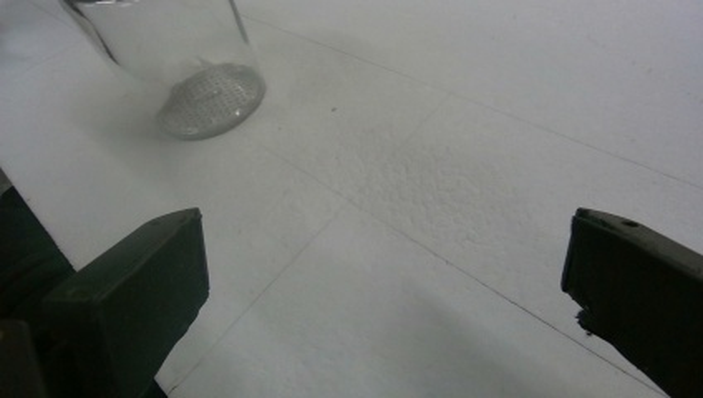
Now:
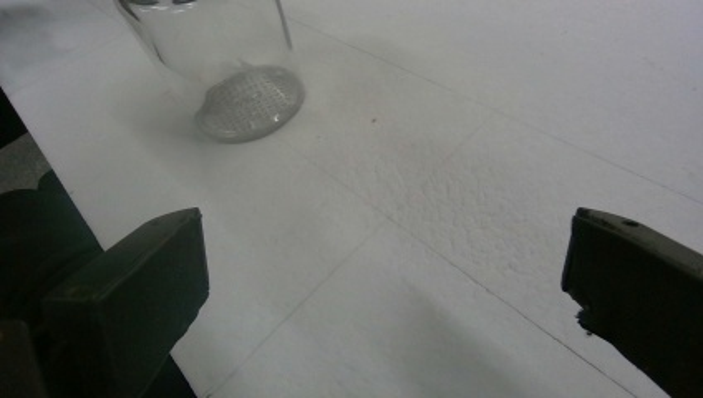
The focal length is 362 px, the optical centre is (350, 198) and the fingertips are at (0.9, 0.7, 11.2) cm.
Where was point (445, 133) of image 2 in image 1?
[403, 117]
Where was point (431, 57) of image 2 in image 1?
[388, 46]
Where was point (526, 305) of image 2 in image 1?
[483, 273]
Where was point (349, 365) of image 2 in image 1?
[314, 345]
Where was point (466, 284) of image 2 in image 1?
[426, 258]
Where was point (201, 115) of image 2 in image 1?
[162, 114]
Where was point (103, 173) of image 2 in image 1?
[62, 178]
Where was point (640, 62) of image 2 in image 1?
[584, 40]
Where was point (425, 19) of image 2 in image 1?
[381, 11]
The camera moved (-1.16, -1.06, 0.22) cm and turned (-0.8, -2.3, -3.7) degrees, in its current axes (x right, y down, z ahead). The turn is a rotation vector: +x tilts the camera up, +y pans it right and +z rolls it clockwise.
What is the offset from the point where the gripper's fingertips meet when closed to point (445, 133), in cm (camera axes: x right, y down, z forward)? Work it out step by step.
Match in image 1: (403, 117)
Lens distortion: small
Without the rotation = (403, 117) rotated by (0.8, 2.3, 3.7) degrees = (423, 115)
Shift in x = 423 - 445 = -22 px
Pixels from centre = 423 - 350 = 73 px
Depth = (focal length * move right - pixels from centre * move ahead) / shift = (362 * (-1.16) - 73 * 0.22) / (-22) = (-419.92 - 16.06) / (-22) = -435.98 / (-22) = 19.8 cm
Right of the camera = (x - centre x) * depth / focal length = (445 - 350) * 19.8 / 362 = 5.2 cm
Down from the camera = (y - centre y) * depth / focal length = (133 - 198) * 19.8 / 362 = -3.6 cm
Offset = (right, down, depth) - fingertips = (5.2, -3.6, 19.8) - (0.9, 0.7, 11.2) = (4.3, -4.3, 8.6) cm
Would closing now pinch that exact spot? no
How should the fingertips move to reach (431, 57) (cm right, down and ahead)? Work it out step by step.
Match in image 1: (388, 46)
Lens distortion: small
Without the rotation = (388, 46) rotated by (0.8, 2.3, 3.7) degrees = (413, 42)
Shift in x = 413 - 431 = -18 px
Pixels from centre = 413 - 350 = 63 px
Depth = (focal length * move right - pixels from centre * move ahead) / shift = (362 * (-1.16) - 63 * 0.22) / (-18) = (-419.92 - 13.86) / (-18) = -433.78 / (-18) = 24.1 cm
Right of the camera = (x - centre x) * depth / focal length = (431 - 350) * 24.1 / 362 = 5.4 cm
Down from the camera = (y - centre y) * depth / focal length = (57 - 198) * 24.1 / 362 = -9.4 cm
Offset = (right, down, depth) - fingertips = (5.4, -9.4, 24.1) - (0.9, 0.7, 11.2) = (4.5, -10.1, 12.9) cm
Would closing now pinch that exact spot? no
